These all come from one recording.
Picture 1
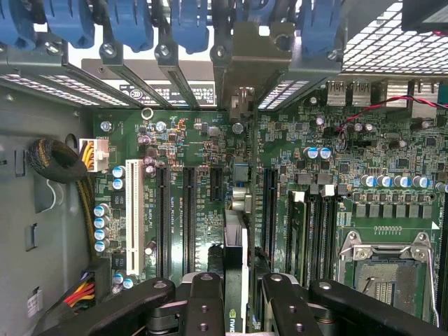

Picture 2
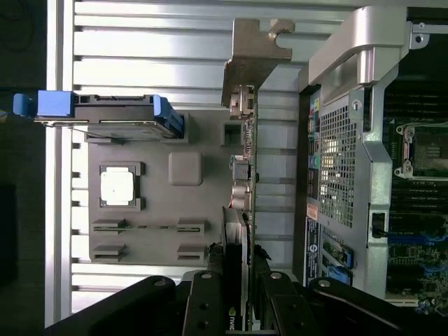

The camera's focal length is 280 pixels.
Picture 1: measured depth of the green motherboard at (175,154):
8.3 inches.
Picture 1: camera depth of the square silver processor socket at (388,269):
8.5 inches.
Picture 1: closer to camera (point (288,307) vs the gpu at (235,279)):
Point (288,307).
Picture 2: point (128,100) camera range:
8.8 inches.
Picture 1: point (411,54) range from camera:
5.3 inches.
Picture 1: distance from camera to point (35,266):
6.3 inches.
